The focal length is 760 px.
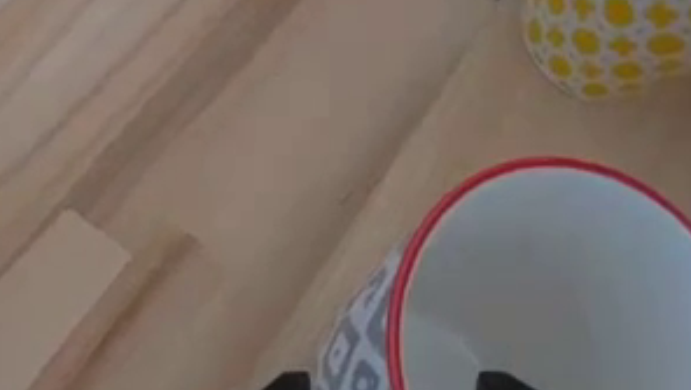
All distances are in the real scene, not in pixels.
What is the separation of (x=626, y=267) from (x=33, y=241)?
305mm

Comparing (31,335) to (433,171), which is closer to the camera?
(433,171)

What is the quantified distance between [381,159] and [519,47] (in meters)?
0.144

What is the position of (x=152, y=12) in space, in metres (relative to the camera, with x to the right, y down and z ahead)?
(-0.108, -0.100, 0.434)

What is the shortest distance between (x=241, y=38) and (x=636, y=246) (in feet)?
1.099

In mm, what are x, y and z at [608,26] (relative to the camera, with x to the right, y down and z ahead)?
(89, -56, 265)

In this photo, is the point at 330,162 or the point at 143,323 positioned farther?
the point at 330,162

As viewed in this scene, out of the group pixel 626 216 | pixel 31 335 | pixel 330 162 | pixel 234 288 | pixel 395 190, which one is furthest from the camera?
pixel 330 162

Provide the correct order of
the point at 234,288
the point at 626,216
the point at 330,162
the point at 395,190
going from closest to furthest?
the point at 626,216
the point at 395,190
the point at 234,288
the point at 330,162

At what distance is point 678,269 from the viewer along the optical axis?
144mm

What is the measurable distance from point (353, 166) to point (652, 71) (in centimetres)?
19.4

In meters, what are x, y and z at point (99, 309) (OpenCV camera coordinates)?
(-0.122, 0.057, 0.368)

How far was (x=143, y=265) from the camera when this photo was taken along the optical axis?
382 millimetres

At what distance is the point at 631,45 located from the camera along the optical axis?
26.5 centimetres

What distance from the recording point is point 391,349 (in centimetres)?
12.3

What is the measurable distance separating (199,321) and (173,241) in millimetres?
44

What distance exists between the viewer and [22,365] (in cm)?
34.8

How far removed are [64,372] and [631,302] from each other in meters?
0.286

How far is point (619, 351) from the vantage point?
155 mm

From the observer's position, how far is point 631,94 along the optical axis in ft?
0.986

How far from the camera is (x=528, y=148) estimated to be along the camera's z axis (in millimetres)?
298

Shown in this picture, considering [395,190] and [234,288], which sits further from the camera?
[234,288]

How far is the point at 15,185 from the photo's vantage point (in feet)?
1.239
